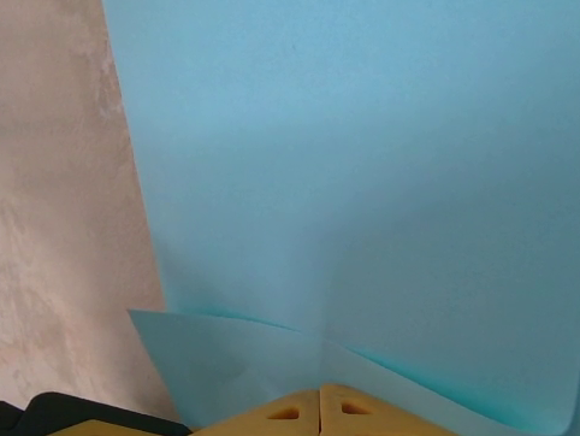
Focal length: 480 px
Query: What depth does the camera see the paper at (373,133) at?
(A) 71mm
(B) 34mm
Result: (A)
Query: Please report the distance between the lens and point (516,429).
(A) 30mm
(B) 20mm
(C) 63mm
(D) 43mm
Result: (C)
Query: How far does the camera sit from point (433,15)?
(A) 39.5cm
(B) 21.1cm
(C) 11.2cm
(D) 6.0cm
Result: (D)
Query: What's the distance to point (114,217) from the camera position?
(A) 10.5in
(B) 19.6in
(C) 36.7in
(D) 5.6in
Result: (D)
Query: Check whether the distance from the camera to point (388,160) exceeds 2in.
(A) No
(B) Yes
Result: (B)
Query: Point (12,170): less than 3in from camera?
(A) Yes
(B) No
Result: (B)
